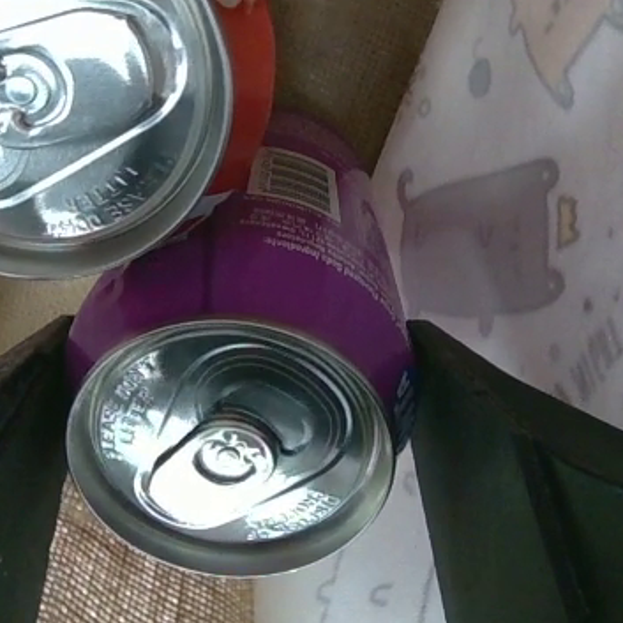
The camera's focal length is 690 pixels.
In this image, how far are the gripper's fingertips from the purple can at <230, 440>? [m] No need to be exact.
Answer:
0.04
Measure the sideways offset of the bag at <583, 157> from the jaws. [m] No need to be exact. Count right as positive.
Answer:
+0.06
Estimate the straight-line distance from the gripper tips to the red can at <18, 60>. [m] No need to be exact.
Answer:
0.08
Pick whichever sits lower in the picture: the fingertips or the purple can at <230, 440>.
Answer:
the purple can at <230, 440>
